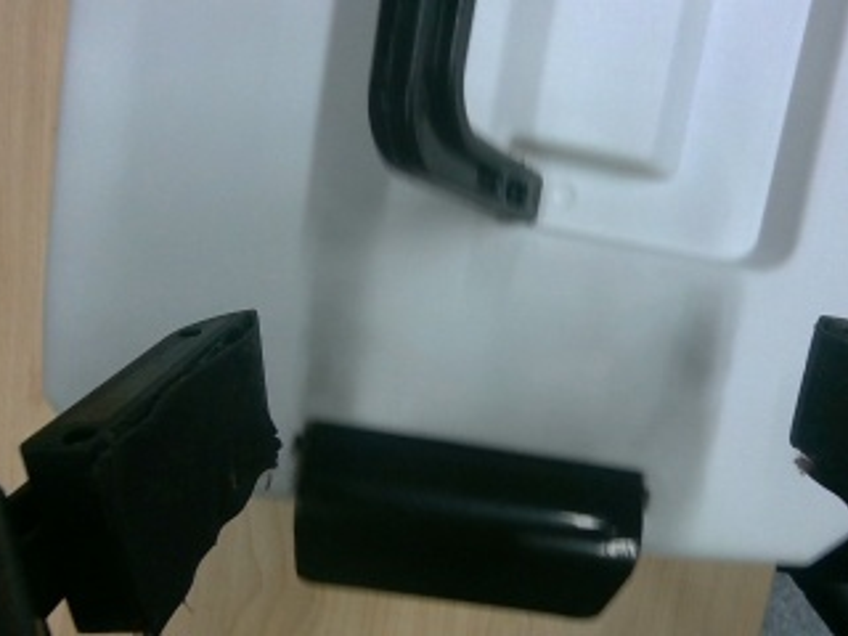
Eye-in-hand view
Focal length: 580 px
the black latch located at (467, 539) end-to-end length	0.071 m
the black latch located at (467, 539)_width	0.033 m
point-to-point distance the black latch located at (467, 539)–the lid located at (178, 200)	0.095 m
